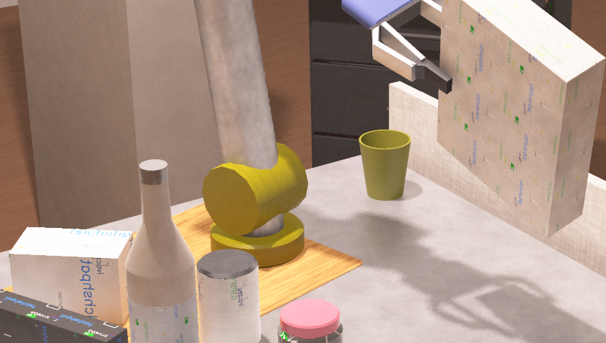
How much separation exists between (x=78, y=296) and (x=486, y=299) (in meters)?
0.518

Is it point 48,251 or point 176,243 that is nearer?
point 176,243

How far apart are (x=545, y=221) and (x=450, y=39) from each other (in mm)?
238

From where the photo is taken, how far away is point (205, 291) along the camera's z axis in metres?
1.846

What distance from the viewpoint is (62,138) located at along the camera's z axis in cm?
345.8

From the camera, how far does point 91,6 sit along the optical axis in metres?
3.142

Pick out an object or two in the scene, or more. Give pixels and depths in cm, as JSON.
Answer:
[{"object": "jar", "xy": [310, 322], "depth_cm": 165.6}, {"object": "can", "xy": [229, 297], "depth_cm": 183.8}]

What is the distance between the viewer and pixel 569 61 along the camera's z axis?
1634 mm

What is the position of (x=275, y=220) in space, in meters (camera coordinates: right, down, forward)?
(-0.037, 0.066, 2.092)

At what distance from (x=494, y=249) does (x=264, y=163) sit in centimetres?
33.8

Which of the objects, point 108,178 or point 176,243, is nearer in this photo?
point 176,243

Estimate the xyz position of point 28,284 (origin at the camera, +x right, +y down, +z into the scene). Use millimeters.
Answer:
(-343, 142, 1945)

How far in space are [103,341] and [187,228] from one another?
1.539 ft

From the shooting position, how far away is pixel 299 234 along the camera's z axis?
2103 millimetres

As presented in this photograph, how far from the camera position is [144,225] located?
5.471 feet

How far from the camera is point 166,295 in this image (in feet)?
5.486

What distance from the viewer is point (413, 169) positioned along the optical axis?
2433mm

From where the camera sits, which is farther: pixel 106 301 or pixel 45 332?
pixel 106 301
